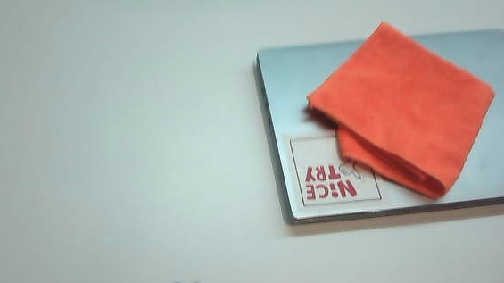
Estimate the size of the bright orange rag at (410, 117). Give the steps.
Actual size ~ 15.6 cm
Edges: (335, 72), (468, 152)
Size in pixels = sqrt((468 - 335)**2 + (152 - 72)**2) = 155 px
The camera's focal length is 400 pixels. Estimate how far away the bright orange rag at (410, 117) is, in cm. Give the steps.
Distance from the camera = focal length * actual size / size in pixels = 400 * 15.6 / 155 = 40.3 cm
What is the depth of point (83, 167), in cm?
43.3
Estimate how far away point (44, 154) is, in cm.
44.2
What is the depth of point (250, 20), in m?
0.566
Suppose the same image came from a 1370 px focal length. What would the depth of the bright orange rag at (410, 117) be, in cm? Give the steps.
Distance from the camera = focal length * actual size / size in pixels = 1370 * 15.6 / 155 = 137.9 cm
